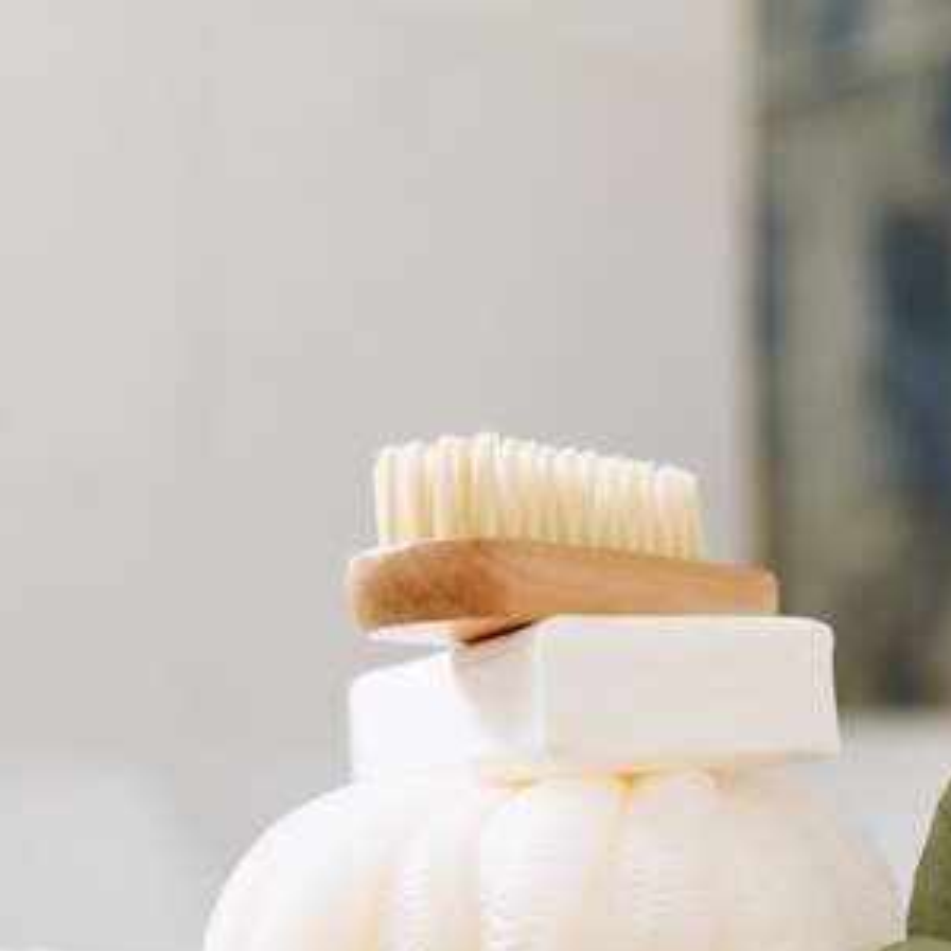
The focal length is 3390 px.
- Could you estimate how far the wooden bath brush located at (535, 542) is from the camera?
A. 65.4 cm
B. 45.2 cm
- A. 65.4 cm
- What depth would a depth sensor at the camera report for the brush bristle located at (535, 497)?
A. 135.5 cm
B. 18.7 cm
C. 36.2 cm
D. 70.0 cm
- D. 70.0 cm
- How far is it from the wooden bath brush located at (535, 542) over to the white soap bar located at (602, 701)?
A. 8.0 cm
B. 3.7 cm
C. 17.1 cm
D. 36.6 cm
- B. 3.7 cm
